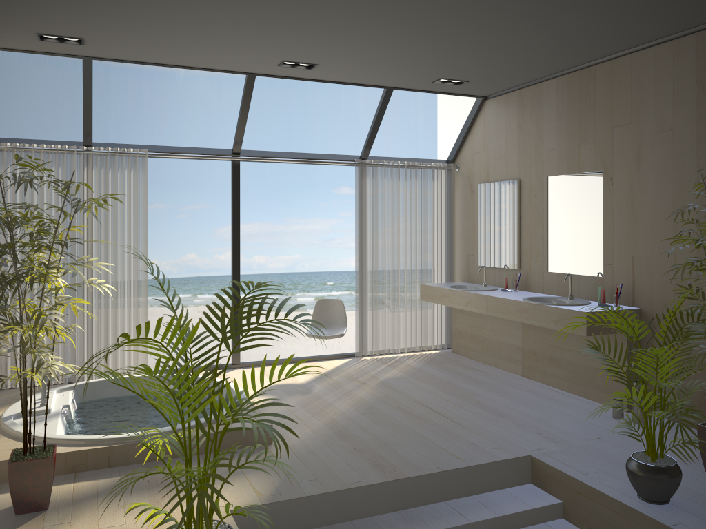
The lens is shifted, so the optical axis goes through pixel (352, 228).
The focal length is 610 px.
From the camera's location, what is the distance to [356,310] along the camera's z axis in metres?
6.38

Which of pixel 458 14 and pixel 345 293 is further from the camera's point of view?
pixel 345 293

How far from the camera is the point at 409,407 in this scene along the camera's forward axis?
15.4 feet

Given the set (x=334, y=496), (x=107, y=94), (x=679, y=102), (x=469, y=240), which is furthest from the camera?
(x=107, y=94)

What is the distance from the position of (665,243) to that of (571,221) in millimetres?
961

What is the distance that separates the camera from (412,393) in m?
5.09

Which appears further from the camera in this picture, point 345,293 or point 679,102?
point 345,293

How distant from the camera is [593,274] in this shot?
5.03m

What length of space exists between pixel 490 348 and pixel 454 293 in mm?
698

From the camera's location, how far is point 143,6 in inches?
148

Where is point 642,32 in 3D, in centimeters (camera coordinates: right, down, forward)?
(204, -137, 429)

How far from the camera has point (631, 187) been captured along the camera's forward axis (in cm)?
467

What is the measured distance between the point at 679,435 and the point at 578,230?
1.79m

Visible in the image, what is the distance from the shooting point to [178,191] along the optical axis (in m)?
15.8

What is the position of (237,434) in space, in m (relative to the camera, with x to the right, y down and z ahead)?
(-0.72, 1.29, 3.81)

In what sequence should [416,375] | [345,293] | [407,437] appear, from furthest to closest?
[345,293] > [416,375] > [407,437]

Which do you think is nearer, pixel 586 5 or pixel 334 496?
pixel 334 496

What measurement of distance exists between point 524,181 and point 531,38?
1.73 metres

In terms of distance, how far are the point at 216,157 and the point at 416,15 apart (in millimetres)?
2625

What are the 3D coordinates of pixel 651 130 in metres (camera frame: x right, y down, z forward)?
(2.21, -0.72, 4.51)

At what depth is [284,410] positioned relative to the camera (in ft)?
15.2

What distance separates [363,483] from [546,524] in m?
1.05

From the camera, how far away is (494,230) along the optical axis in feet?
20.4
